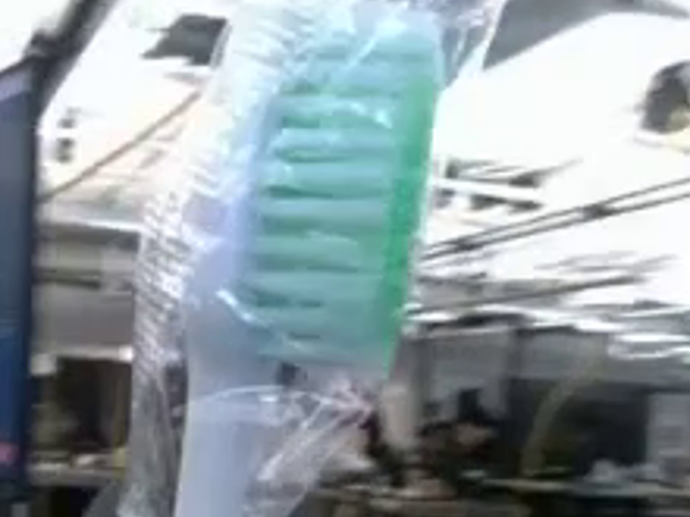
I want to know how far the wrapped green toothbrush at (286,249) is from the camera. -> The wrapped green toothbrush at (286,249) appears at a camera distance of 0.09 m.
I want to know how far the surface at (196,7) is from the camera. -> The surface at (196,7) appears at a camera distance of 4.26 m.
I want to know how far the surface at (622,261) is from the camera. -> The surface at (622,261) appears at a camera distance of 5.95 m.
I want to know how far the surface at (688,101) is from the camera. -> The surface at (688,101) appears at a camera distance of 5.46 m.
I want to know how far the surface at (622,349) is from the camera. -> The surface at (622,349) appears at a camera distance of 5.76 m.
